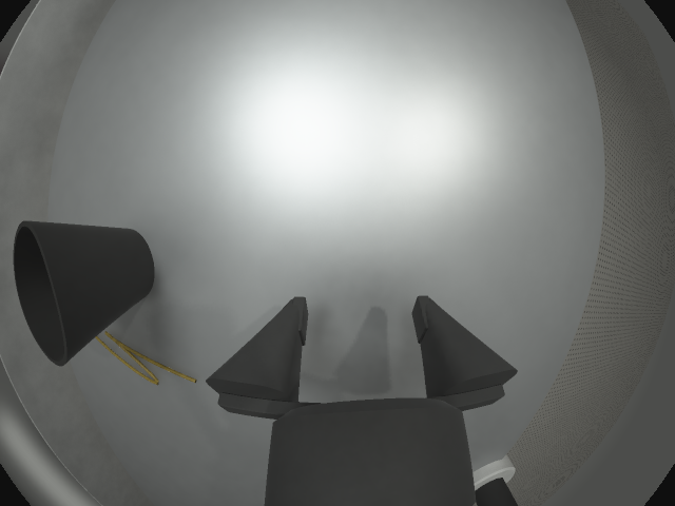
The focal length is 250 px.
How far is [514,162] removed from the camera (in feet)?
0.466

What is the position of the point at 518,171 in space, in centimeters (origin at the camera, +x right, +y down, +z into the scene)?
(13.5, -6.1, 14.3)

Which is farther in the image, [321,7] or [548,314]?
[548,314]

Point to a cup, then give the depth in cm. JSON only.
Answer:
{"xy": [84, 281], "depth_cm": 8.0}

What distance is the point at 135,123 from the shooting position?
13.5 cm

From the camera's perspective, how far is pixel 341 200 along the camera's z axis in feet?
0.483

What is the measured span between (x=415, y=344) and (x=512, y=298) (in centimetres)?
8.7

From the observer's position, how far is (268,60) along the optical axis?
0.430ft

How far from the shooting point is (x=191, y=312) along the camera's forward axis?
0.159 metres

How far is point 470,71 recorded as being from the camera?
0.131m

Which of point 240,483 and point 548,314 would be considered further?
point 240,483

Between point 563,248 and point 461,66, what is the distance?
0.172m

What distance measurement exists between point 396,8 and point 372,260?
200 millimetres

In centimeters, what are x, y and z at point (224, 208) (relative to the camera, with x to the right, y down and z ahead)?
(-7.4, -2.9, 14.7)

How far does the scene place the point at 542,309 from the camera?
0.160 meters

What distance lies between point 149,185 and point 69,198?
13.8cm

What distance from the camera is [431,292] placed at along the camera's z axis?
15.7cm

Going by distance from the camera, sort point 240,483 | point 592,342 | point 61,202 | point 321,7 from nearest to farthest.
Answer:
point 321,7 → point 61,202 → point 240,483 → point 592,342
